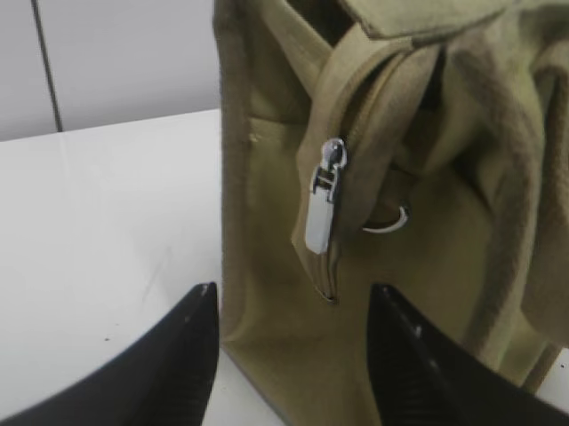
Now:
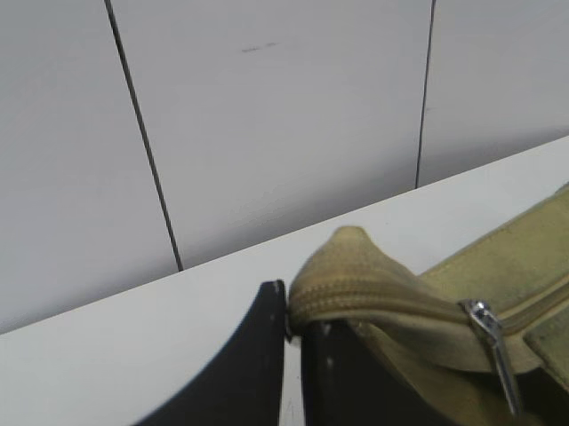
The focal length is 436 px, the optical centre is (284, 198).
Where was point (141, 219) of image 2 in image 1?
[5, 55]
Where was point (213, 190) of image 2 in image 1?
[103, 39]
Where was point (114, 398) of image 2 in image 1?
out of view
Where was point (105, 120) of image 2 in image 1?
out of view
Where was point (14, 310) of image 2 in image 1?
out of view
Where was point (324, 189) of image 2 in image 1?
hidden
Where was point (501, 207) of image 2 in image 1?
hidden
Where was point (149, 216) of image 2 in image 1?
[16, 54]
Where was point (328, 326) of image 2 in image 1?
on the gripper
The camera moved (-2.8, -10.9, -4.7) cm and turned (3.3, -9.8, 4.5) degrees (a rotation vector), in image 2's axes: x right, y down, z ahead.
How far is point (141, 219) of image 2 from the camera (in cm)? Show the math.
Same point in image 1: (5, 55)
Lens distortion: small
With the camera's turn undone = (5, 55) rotated by (-3.3, 9.8, -4.5) degrees = (96, 111)
Shift in y = 111 − 219 = -108 px
Pixels from centre = 111 − 198 = -87 px
Depth = (focal length × move down − pixels from centre × move ahead) ÷ shift = (436 × (-10.9) − (-87) × (-4.7)) ÷ (-108) = (-4752.4 − 408.9) ÷ (-108) = -5161.3 ÷ (-108) = 47.8 cm
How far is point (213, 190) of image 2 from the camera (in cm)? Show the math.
Same point in image 1: (103, 39)
Lens distortion: small
With the camera's turn undone = (103, 39) rotated by (-3.3, 9.8, -4.5) degrees = (178, 85)
Shift in y = 85 − 190 = -105 px
Pixels from centre = 85 − 198 = -113 px
Depth = (focal length × move down − pixels from centre × move ahead) ÷ shift = (436 × (-10.9) − (-113) × (-4.7)) ÷ (-105) = (-4752.4 − 531.1) ÷ (-105) = -5283.5 ÷ (-105) = 50.3 cm
